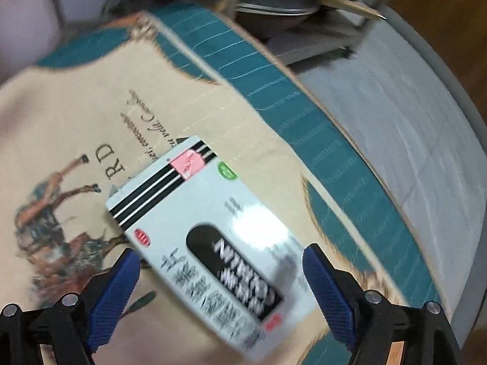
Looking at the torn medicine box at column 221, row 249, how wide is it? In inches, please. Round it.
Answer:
Best guess: 3 in.
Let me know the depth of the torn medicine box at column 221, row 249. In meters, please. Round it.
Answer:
0.12 m.
